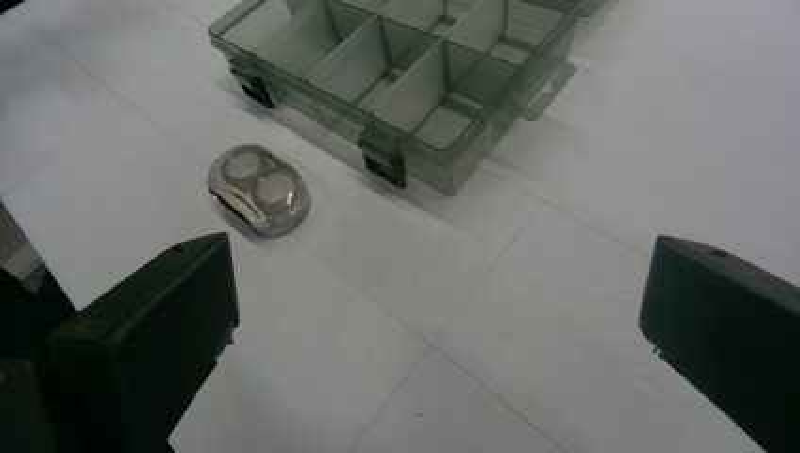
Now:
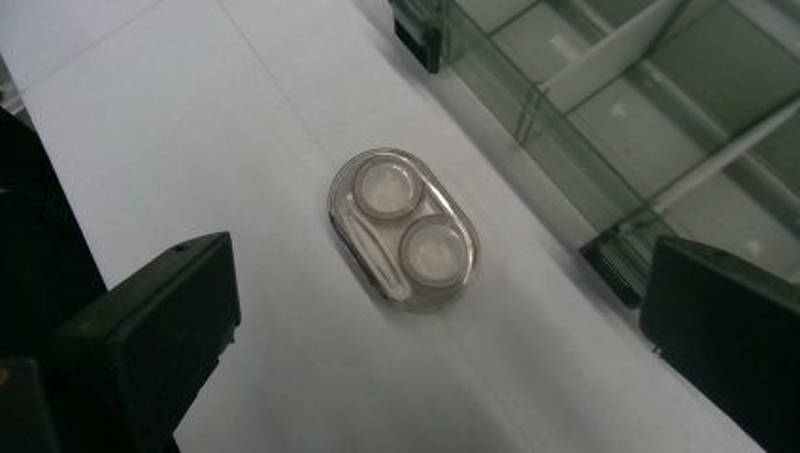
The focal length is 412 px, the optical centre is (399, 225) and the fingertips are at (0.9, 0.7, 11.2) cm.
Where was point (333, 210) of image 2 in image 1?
[213, 190]
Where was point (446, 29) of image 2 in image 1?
[265, 77]
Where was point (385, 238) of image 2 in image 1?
[247, 194]
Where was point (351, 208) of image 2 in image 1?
[225, 186]
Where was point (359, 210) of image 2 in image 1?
[229, 184]
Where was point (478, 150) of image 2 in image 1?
[304, 139]
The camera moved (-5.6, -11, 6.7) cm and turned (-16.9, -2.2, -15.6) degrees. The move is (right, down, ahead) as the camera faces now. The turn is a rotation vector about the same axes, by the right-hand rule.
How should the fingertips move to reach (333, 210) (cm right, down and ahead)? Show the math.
Same point in image 1: (213, 190)
Lens distortion: small
Corrected for the turn = (213, 190) rotated by (16.9, 2.2, 15.6) degrees = (250, 11)
Disparity in y = 11 - 210 = -199 px
Pixels from centre = 11 - 225 = -214 px
Depth = (focal length * move down - pixels from centre * move ahead) / disparity = (412 * (-11) - (-214) * 6.7) / (-199) = (-4532 - (-1433.8)) / (-199) = -3098.2 / (-199) = 15.6 cm
Right of the camera = (x - centre x) * depth / focal length = (333 - 399) * 15.6 / 412 = -2.5 cm
Down from the camera = (y - centre y) * depth / focal length = (210 - 225) * 15.6 / 412 = -0.6 cm
From the fingertips = (right, down, depth) - fingertips = (-2.5, -0.6, 15.6) - (0.9, 0.7, 11.2) = (-3.4, -1.3, 4.4) cm
Between the fingers? no
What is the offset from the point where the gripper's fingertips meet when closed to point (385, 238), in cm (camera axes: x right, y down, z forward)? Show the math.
Same point in image 1: (247, 194)
Lens distortion: small
Corrected for the turn = (247, 194) rotated by (16.9, 2.2, 15.6) degrees = (285, 26)
Disparity in y = 26 - 238 = -212 px
Pixels from centre = 26 - 225 = -199 px
Depth = (focal length * move down - pixels from centre * move ahead) / disparity = (412 * (-11) - (-199) * 6.7) / (-212) = (-4532 - (-1333.3)) / (-212) = -3198.7 / (-212) = 15.1 cm
Right of the camera = (x - centre x) * depth / focal length = (385 - 399) * 15.1 / 412 = -0.5 cm
Down from the camera = (y - centre y) * depth / focal length = (238 - 225) * 15.1 / 412 = 0.5 cm
From the fingertips = (right, down, depth) - fingertips = (-0.5, 0.5, 15.1) - (0.9, 0.7, 11.2) = (-1.4, -0.2, 3.9) cm
Between the fingers? no
